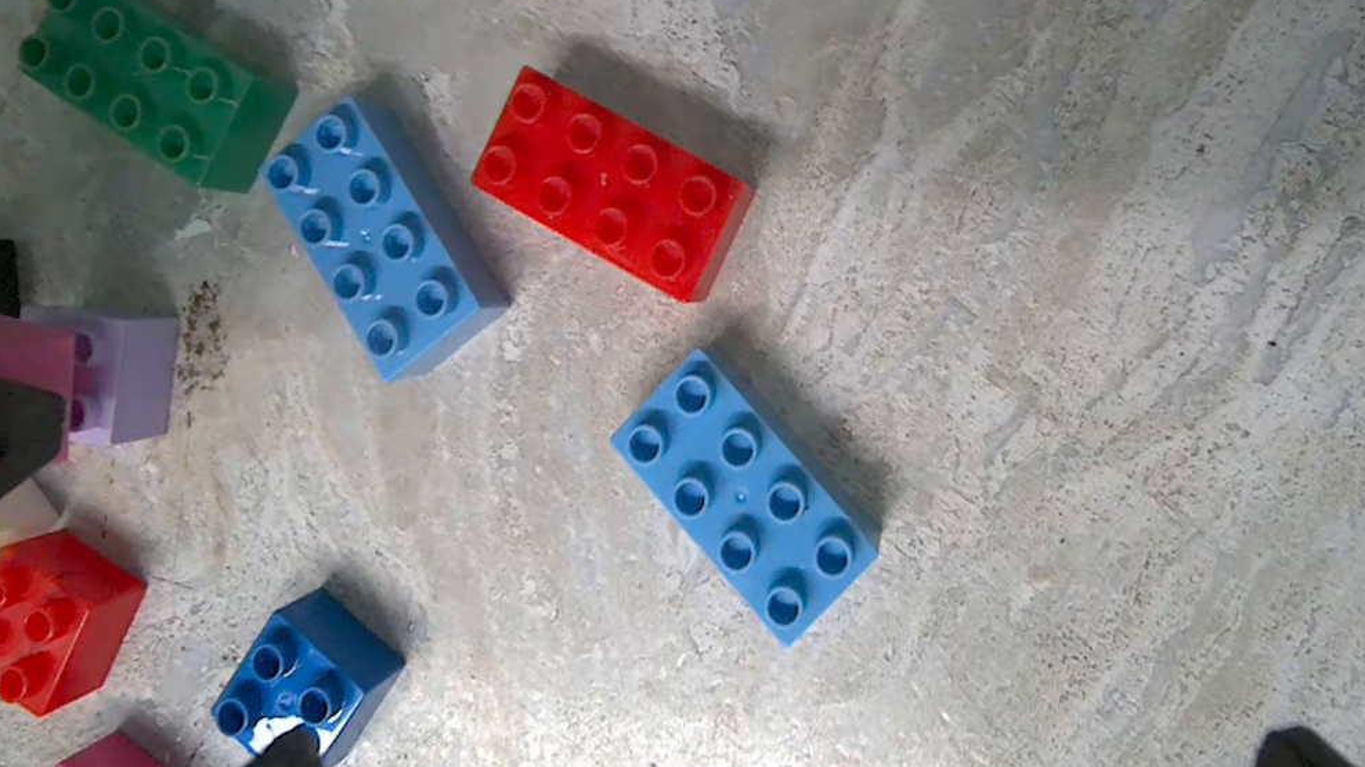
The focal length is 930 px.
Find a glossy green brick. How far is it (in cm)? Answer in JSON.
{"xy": [108, 55], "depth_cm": 25.0}
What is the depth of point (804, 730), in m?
0.235
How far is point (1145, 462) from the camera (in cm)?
22.6
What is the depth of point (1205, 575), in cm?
22.3
